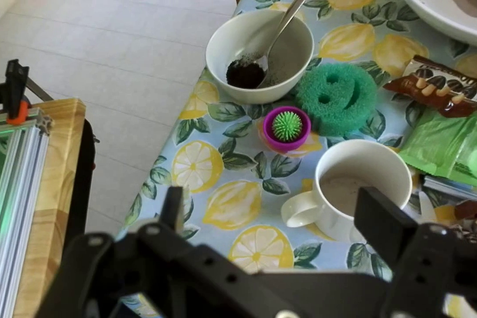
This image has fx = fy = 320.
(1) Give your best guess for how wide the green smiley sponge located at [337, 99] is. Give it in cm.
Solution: ~9.1 cm
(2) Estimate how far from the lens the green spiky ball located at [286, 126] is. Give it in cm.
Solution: ~41.4 cm
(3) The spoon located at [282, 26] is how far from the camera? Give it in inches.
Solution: ~17.8 in
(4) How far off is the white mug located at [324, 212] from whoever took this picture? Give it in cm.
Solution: ~33.5 cm
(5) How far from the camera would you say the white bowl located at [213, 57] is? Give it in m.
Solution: ~0.465 m
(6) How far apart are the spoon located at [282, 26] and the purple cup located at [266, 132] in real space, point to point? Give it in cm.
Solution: ~15.5 cm
